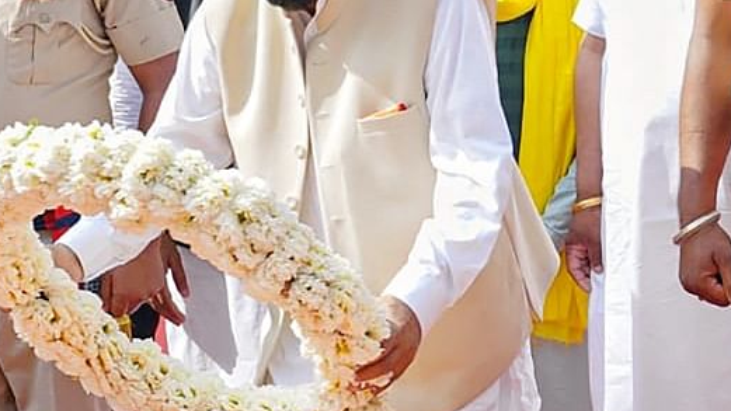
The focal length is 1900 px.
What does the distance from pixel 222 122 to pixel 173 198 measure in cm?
89

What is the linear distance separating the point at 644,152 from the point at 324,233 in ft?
3.18

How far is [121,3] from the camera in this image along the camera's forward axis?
444cm

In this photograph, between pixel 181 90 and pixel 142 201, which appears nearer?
pixel 142 201

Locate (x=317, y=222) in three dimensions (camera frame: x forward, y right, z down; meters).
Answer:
(3.87, -0.10, 0.03)

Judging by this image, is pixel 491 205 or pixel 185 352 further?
pixel 185 352

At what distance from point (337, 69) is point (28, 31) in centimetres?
94

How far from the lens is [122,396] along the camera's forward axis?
337 centimetres

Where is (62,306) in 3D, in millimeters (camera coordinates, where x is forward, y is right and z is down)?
(3366, -534, 178)

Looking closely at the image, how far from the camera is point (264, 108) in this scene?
12.8 ft

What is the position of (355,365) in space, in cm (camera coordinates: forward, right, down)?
(332, -2, 28)

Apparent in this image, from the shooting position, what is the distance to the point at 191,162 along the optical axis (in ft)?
10.7

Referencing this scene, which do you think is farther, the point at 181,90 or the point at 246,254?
the point at 181,90

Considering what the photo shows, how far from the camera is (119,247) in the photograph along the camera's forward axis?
3.84 meters

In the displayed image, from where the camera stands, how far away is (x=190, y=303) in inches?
199

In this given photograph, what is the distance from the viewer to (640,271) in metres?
4.48

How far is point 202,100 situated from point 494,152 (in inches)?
28.4

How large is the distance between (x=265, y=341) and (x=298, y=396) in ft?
1.67

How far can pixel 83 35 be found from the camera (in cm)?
443

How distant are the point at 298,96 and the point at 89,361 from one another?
2.58 ft

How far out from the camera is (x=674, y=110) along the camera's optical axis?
14.5 feet
